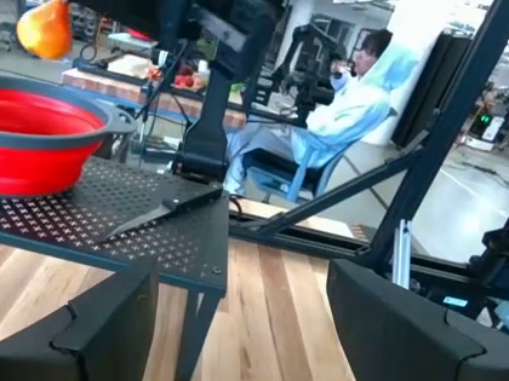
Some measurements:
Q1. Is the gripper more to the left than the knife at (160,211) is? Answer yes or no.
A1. no

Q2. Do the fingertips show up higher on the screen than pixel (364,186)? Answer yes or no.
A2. No.

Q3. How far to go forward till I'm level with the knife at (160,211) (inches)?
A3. About 11.8 inches, forward only.

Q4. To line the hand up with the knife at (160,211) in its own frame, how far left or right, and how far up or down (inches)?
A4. It's 2.5 inches left and 3.4 inches down in the gripper's frame.

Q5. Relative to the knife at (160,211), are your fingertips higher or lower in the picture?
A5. The fingertips are lower in the picture.

